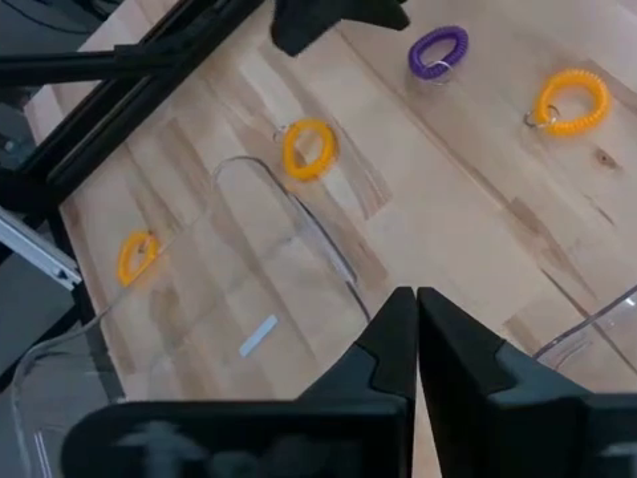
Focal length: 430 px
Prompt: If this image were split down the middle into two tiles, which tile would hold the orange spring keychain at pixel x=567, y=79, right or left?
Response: right

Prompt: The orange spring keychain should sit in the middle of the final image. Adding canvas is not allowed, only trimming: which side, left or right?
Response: left

